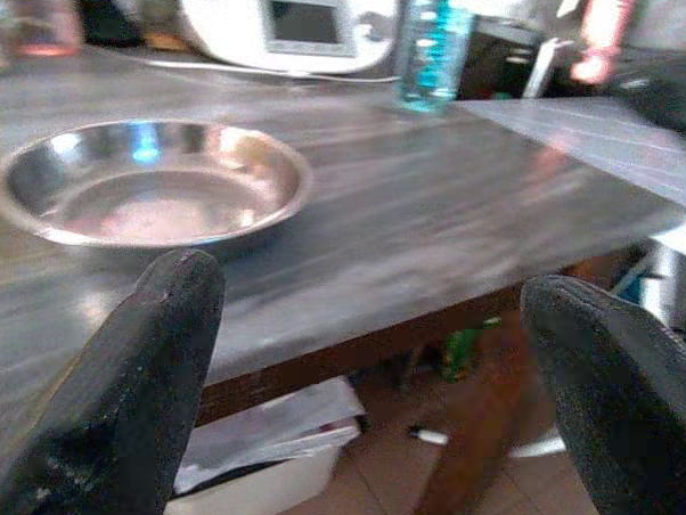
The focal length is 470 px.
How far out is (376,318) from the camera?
0.756 ft

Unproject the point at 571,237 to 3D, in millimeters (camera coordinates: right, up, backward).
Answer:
(157, 14, -315)

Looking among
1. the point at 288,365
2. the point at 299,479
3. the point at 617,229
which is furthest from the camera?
the point at 299,479

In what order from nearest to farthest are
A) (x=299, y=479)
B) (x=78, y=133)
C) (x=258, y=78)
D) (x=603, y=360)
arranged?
(x=603, y=360), (x=78, y=133), (x=258, y=78), (x=299, y=479)

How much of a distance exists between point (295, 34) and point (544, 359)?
1.858ft

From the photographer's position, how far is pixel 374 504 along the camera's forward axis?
0.867m

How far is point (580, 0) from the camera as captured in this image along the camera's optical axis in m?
0.648

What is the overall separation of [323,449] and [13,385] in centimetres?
61.5

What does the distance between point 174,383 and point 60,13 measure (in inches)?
24.93

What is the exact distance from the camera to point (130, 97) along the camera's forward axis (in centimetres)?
44.4

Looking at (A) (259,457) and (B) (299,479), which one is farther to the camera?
(B) (299,479)

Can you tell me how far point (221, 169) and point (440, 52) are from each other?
325 mm

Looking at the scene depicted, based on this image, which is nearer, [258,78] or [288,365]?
[288,365]

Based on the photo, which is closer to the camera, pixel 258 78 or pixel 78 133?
pixel 78 133

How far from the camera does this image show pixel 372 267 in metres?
0.253

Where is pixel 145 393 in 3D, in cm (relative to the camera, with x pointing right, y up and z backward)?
(-2.8, -1.9, -6.4)

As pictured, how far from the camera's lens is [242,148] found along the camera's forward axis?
0.303 metres

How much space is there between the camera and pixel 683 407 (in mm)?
60

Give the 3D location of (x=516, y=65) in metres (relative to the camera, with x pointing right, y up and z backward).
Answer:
(0.283, 0.313, -0.742)

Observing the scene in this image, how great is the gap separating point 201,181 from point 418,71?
33.3 centimetres

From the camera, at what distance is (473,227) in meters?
0.308

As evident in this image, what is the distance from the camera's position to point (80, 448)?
54 mm

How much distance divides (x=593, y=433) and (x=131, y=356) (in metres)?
0.073
